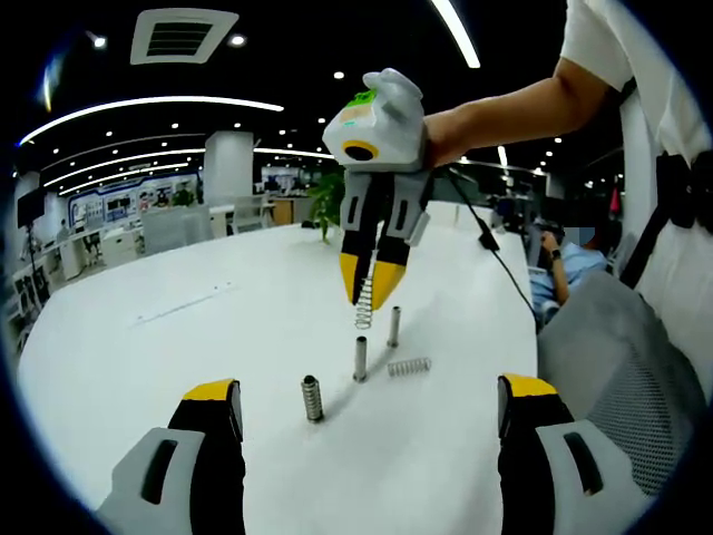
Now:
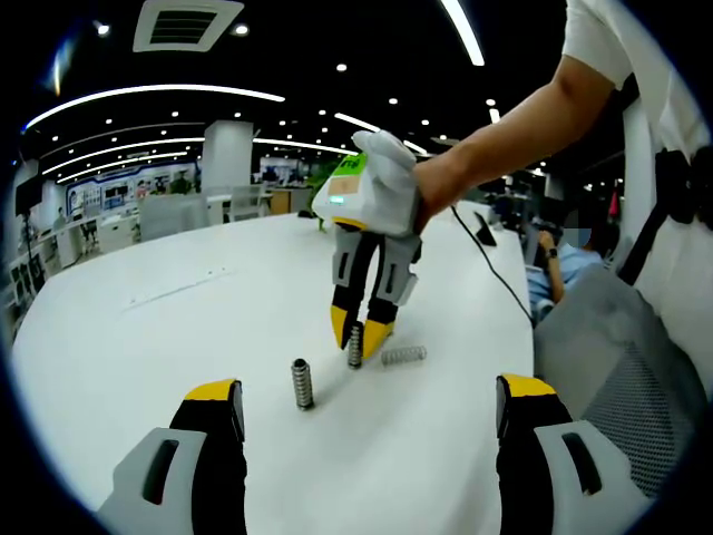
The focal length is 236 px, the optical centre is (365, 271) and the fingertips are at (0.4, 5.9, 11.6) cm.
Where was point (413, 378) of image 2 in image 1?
[419, 388]
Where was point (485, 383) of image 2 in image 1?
[487, 388]
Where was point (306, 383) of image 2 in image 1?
[316, 398]
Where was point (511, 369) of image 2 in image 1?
[514, 370]
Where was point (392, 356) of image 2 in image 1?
[398, 367]
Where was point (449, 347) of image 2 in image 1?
[453, 354]
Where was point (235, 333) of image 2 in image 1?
[244, 349]
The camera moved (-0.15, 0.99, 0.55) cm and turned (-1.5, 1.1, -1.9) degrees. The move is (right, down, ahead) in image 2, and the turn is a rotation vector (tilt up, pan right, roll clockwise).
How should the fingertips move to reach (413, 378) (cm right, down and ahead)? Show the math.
Same point in image 1: (419, 388)
Lens distortion: too large to triangulate
Estimated depth ≈ 24.2 cm
Right of the camera ≈ 5.4 cm
Down from the camera ≈ 12.0 cm
Offset = (right, down, depth) − fingertips = (5.4, 12.0, 24.2) − (0.4, 5.9, 11.6) = (5.0, 6.1, 12.6) cm
Would closing now pinch that exact spot? no
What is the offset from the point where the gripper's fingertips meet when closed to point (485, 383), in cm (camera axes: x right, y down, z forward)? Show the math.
Same point in image 1: (487, 388)
Lens distortion: too large to triangulate
Estimated depth ≈ 22.9 cm
Right of the camera ≈ 14.1 cm
Down from the camera ≈ 13.2 cm
Offset = (right, down, depth) − fingertips = (14.1, 13.2, 22.9) − (0.4, 5.9, 11.6) = (13.7, 7.3, 11.3) cm
Would closing now pinch that exact spot? no
